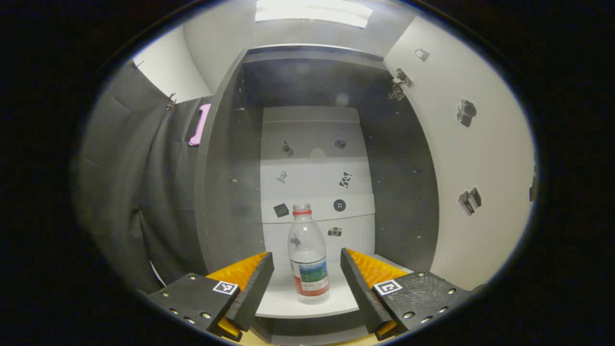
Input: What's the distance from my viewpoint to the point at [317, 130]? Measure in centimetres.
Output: 52.9 centimetres
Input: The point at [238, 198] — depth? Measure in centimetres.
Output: 25.9 centimetres
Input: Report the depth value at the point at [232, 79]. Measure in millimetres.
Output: 209 millimetres
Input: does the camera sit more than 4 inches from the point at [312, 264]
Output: Yes
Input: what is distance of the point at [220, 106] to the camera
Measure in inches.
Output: 7.3 inches
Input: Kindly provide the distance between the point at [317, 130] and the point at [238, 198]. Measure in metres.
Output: 0.390 metres
